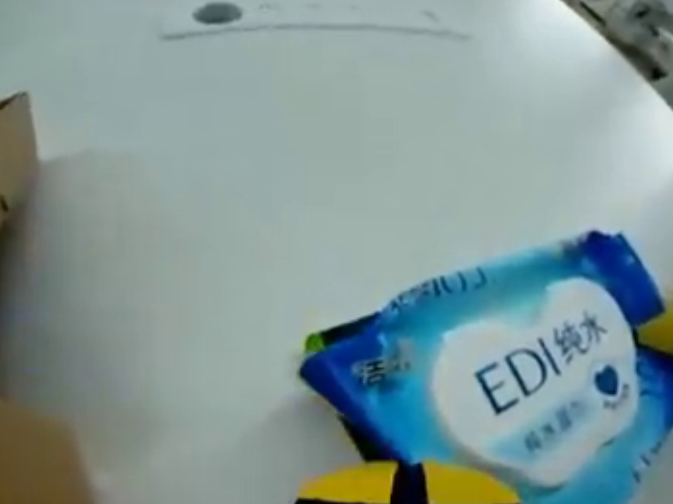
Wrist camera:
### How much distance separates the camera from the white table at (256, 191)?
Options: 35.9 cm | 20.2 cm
20.2 cm

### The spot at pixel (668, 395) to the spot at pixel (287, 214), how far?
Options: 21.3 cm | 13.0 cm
21.3 cm

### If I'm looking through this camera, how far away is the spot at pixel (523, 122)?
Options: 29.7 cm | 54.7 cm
29.7 cm

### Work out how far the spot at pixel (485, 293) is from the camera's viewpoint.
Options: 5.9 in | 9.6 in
5.9 in

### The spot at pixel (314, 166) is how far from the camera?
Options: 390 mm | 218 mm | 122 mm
218 mm

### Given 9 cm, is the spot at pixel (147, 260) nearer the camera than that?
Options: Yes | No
No

